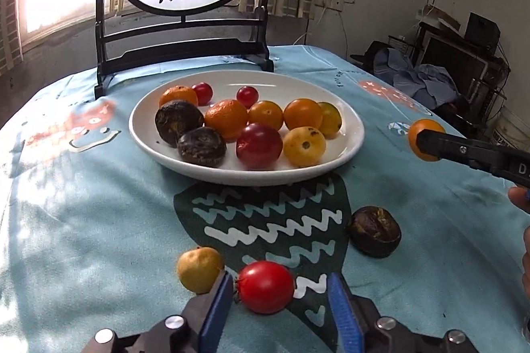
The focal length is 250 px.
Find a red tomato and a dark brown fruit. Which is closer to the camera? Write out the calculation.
Red tomato: pixel (265, 287), depth ≈ 12.7 cm
Dark brown fruit: pixel (374, 231), depth ≈ 16.7 cm
Comparison: 12.7 < 16.7
Closer to the camera: red tomato
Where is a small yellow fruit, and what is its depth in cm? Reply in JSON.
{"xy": [199, 269], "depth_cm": 12.9}
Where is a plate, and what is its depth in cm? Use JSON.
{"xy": [344, 154], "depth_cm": 21.2}
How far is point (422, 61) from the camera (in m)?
1.17
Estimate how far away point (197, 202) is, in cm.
18.2
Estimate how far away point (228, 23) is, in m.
0.40
